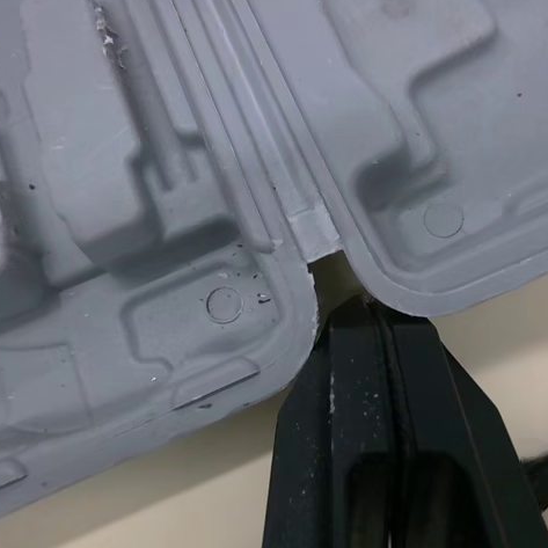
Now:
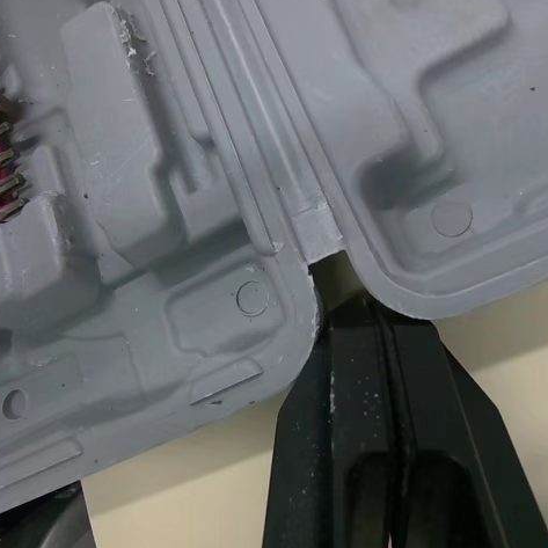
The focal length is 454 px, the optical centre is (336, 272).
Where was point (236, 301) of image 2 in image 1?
moved
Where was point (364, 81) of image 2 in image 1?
moved
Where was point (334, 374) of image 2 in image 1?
on the gripper
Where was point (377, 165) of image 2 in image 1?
moved
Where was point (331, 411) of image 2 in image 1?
on the gripper
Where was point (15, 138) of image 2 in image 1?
out of view
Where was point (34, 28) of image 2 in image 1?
out of view
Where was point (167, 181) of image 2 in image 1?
moved
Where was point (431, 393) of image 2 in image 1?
on the gripper
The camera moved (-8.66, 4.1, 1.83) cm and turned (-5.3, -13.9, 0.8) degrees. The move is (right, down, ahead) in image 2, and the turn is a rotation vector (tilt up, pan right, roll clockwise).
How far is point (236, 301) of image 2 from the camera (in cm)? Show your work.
Same point in image 1: it moved, so can't triangulate
Estimated depth ≈ 9.9 cm
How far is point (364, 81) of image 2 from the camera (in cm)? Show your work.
Same point in image 1: it moved, so can't triangulate
Estimated depth ≈ 9.2 cm
